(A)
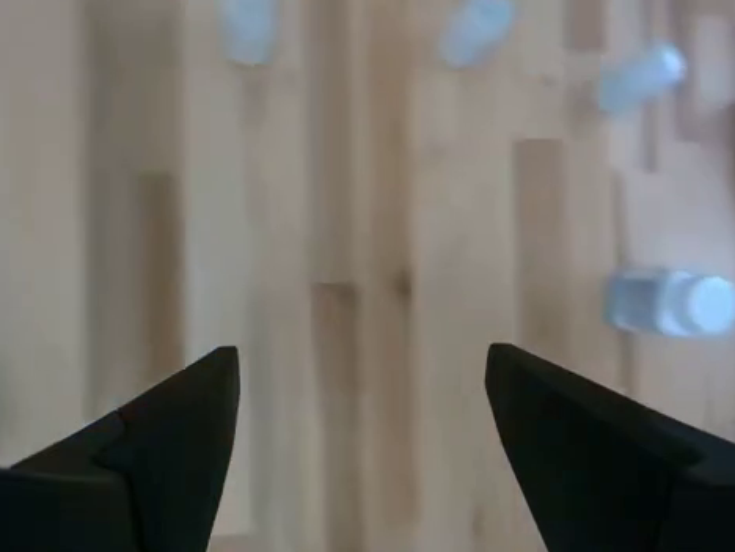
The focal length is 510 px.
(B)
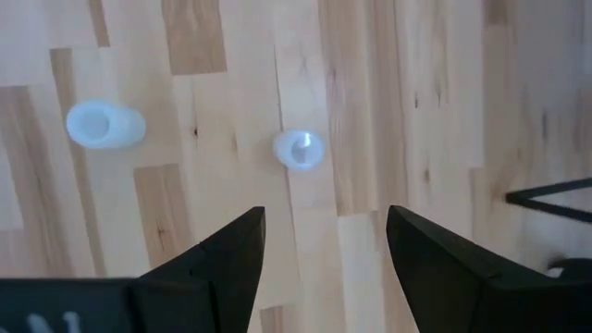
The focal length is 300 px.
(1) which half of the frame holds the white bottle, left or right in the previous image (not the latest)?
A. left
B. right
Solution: B.
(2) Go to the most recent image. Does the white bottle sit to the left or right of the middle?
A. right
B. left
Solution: B.
